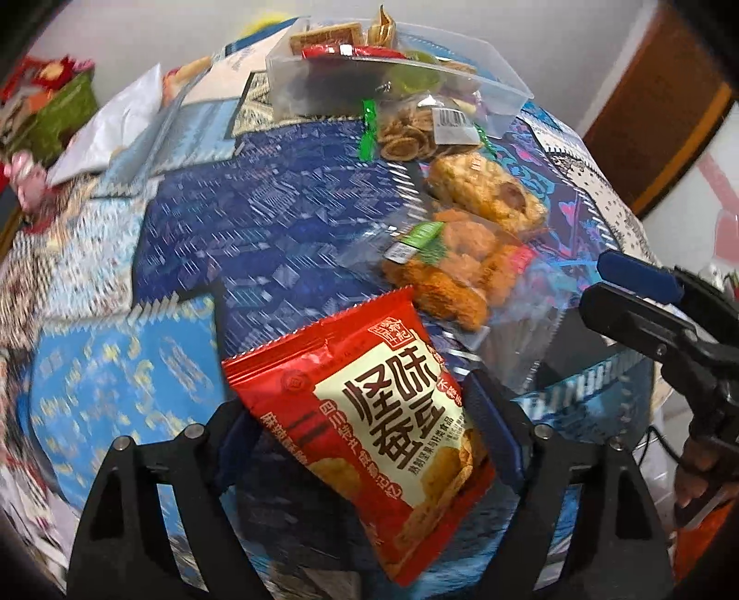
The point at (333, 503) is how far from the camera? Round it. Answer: The camera is 10 cm from the point at (333, 503).
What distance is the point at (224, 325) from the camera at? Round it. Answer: It's about 13 cm away.
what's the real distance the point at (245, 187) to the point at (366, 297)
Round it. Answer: Looks like 12 cm.
